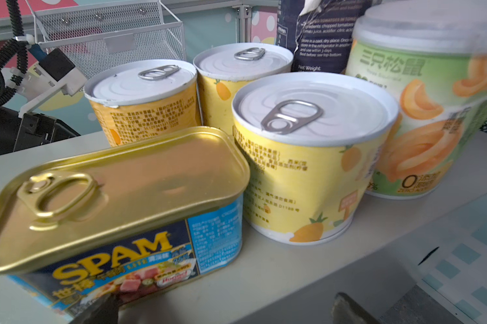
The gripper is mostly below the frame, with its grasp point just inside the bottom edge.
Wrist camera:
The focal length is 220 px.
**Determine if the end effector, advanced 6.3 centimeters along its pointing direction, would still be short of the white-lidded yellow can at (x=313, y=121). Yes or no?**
No.

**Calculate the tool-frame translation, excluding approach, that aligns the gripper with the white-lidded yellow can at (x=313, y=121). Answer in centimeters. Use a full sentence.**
In gripper coordinates, pointing the fingers straight at the white-lidded yellow can at (x=313, y=121) calls for a shift of 4.0 centimeters right and 6.8 centimeters up.

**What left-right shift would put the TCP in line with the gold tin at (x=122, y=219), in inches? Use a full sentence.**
The horizontal offset in the image from the tool tip to the gold tin at (x=122, y=219) is 1.4 inches left.

